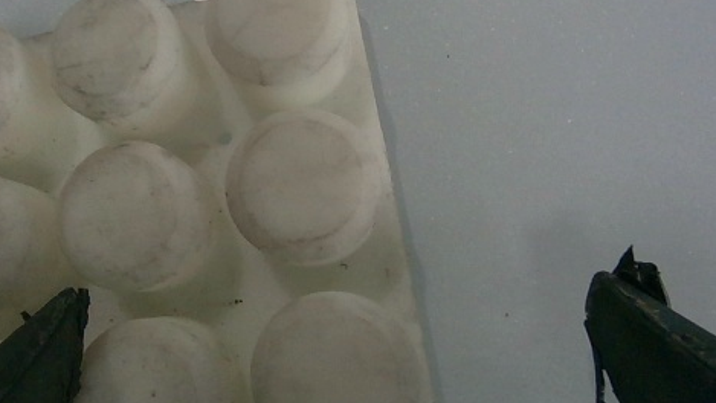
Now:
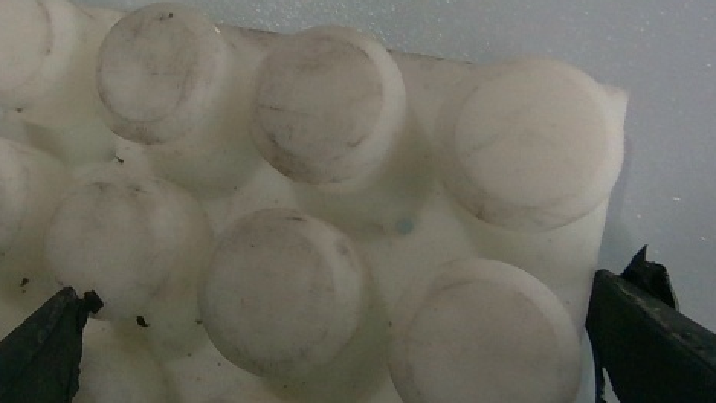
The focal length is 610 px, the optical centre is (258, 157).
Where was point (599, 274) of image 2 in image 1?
on the gripper
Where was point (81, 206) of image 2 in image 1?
moved
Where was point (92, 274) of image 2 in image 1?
moved
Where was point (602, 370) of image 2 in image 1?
on the gripper
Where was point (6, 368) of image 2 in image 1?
on the gripper
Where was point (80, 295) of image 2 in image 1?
on the gripper
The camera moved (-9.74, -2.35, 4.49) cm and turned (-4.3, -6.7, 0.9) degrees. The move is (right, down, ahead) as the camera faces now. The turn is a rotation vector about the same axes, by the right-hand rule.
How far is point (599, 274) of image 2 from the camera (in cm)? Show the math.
In image 1: it moves with the camera, so can't triangulate
Depth ≈ 9.6 cm
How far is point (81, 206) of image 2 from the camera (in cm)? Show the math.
In image 1: it moved, so can't triangulate
Depth ≈ 10.5 cm
